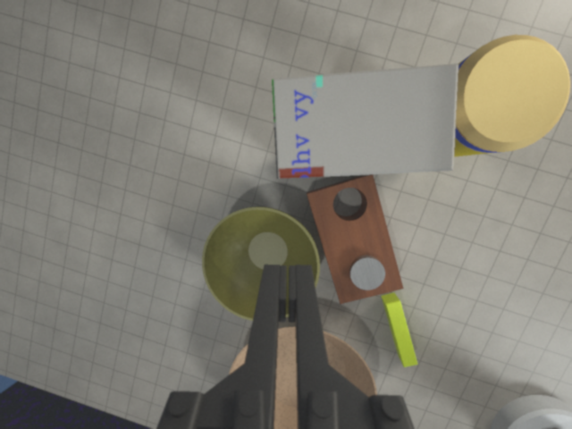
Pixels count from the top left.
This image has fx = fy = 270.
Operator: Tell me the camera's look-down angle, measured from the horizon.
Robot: 80°
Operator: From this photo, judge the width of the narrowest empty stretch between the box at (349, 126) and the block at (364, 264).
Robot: 0.005 metres
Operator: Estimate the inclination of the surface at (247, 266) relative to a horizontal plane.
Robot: 37°
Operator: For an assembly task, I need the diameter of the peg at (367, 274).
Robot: 0.031 metres
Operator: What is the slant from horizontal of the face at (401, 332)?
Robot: 0°
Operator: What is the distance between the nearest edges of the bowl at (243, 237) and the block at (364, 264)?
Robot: 0.009 metres
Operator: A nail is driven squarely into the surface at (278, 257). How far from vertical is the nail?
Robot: 0°
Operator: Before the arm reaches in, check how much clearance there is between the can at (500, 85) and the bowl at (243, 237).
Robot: 0.103 metres
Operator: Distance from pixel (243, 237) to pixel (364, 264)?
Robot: 0.123 metres
